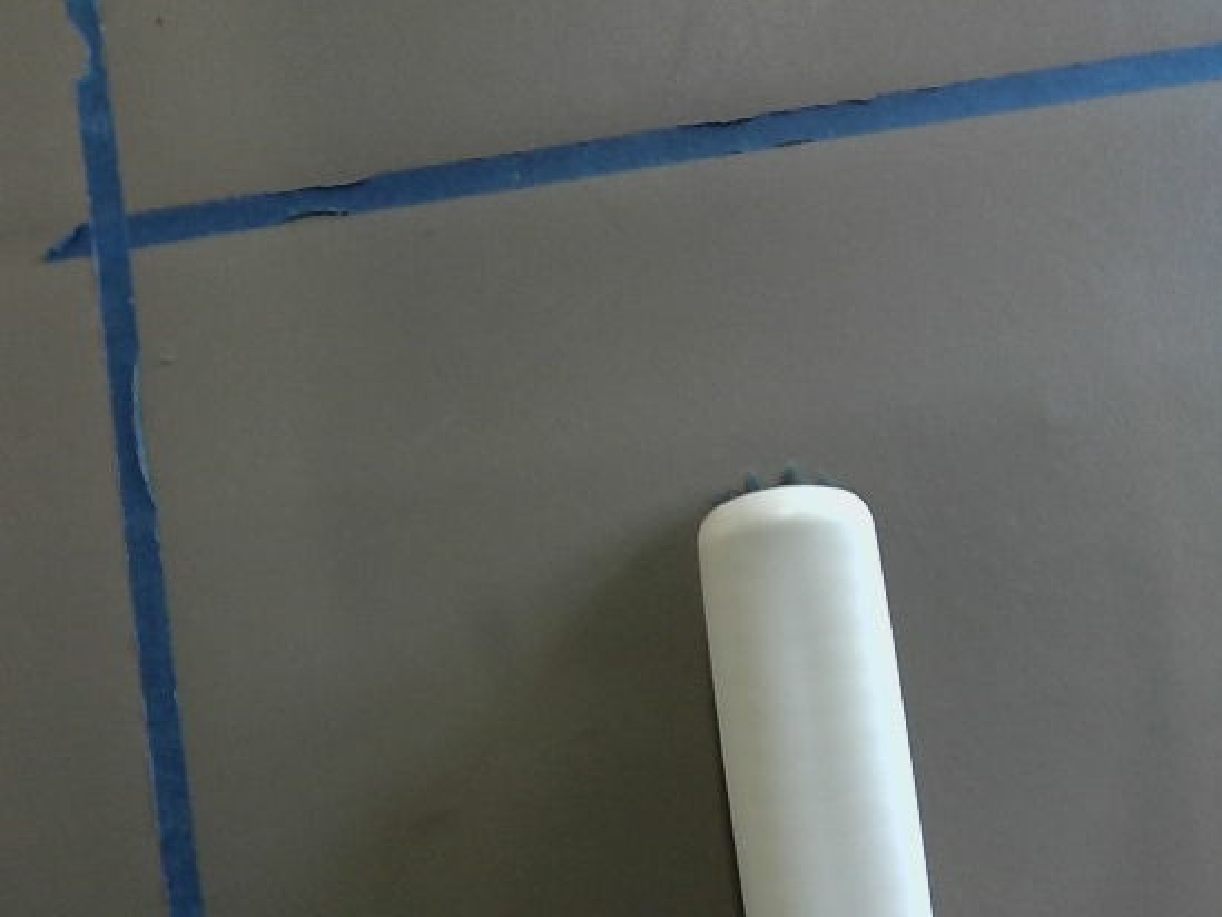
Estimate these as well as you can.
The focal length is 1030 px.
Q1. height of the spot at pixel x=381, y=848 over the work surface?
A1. About 0.000 m.

